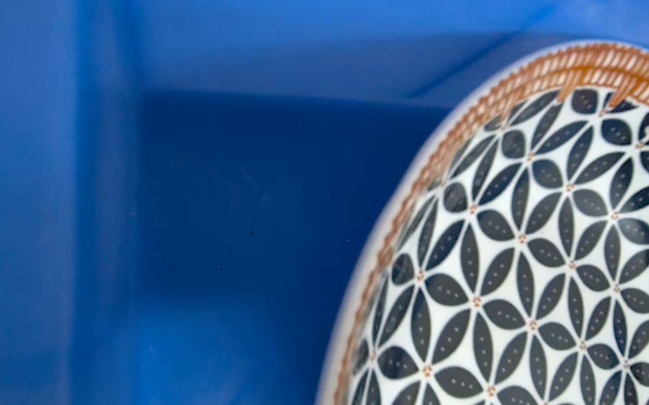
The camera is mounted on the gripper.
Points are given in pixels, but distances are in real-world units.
(1) Tell me the distance between pixel (479, 371) and pixel (211, 168).
Solution: 10.8cm
(2) Tell me the distance between pixel (442, 248) and pixel (620, 46).
Solution: 7.8cm
(3) Tell me the distance between pixel (448, 221) and pixel (557, 215).
Solution: 5.0cm
(4) Depth-wise, pixel (424, 211) or pixel (557, 215): which comes first?
Solution: pixel (424, 211)
